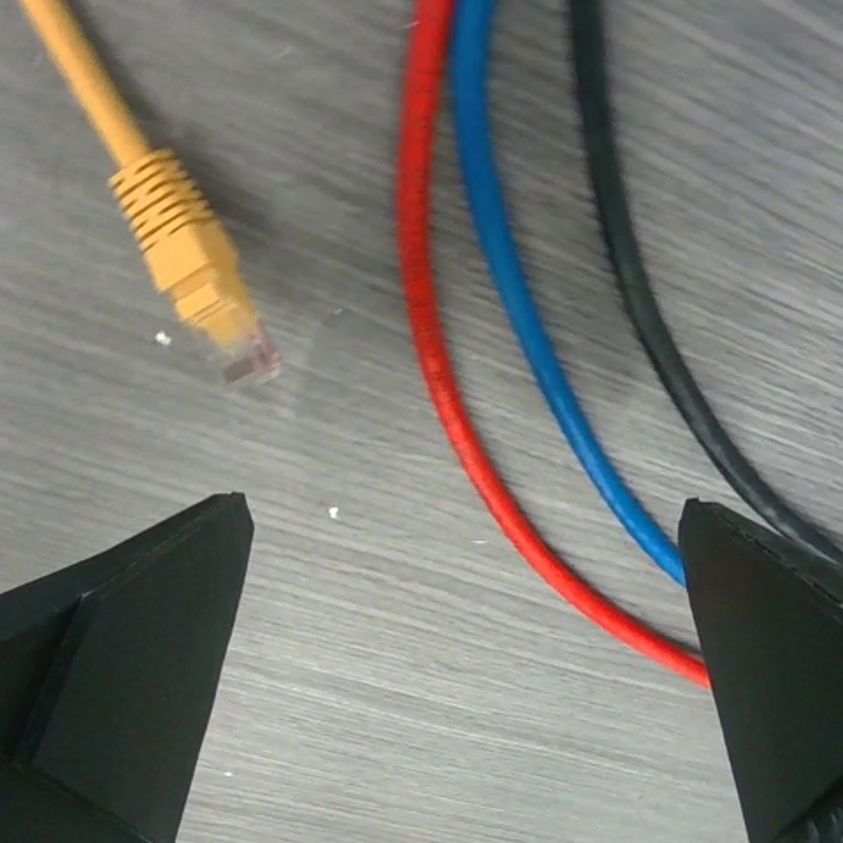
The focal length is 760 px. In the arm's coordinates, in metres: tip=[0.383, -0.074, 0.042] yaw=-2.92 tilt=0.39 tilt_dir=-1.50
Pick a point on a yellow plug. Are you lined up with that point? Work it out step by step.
Yellow plug: at (188, 250)
Where the gripper would land: (454, 454)
Offset right in the image ~ -0.046 m
Offset up in the image ~ 0.050 m
Image right, in the arm's axes = (cos(yaw), sin(yaw)) = (cos(-2.92), sin(-2.92)) = (-0.976, -0.220)
Image up, in the arm's axes = (-sin(yaw), cos(yaw)) = (0.220, -0.976)
Move = offset right * image right + offset up * image up = -0.046 * (-0.976, -0.220) + 0.050 * (0.220, -0.976) = (0.056, -0.039) m
Target = tip + move = (0.383, -0.074) + (0.056, -0.039) = (0.439, -0.113) m
Length of the move = sqrt(0.056**2 + (-0.039)**2) = 0.068 m
Lined up (within 0.02 m)? 0.068 >= 0.02, so no
